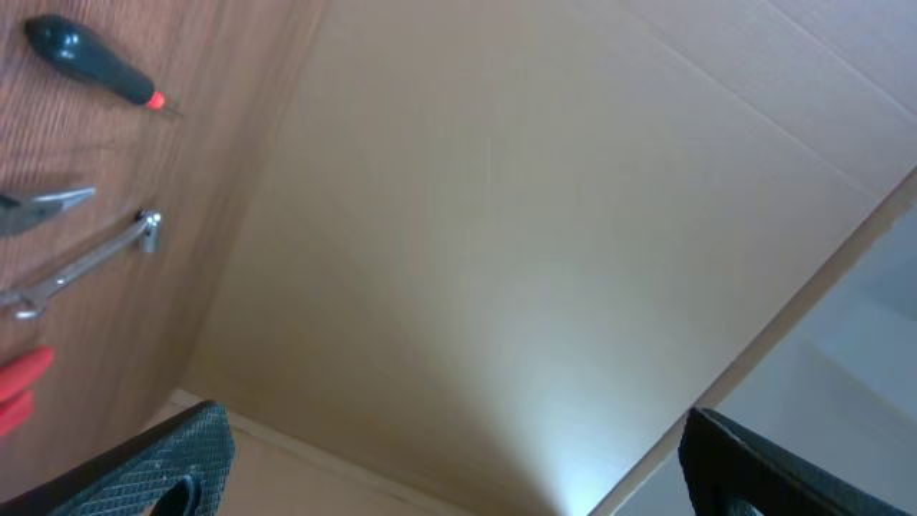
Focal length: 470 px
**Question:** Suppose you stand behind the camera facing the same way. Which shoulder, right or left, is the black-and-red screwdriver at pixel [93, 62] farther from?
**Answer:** right

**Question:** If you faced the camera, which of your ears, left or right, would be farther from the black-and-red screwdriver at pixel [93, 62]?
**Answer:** left

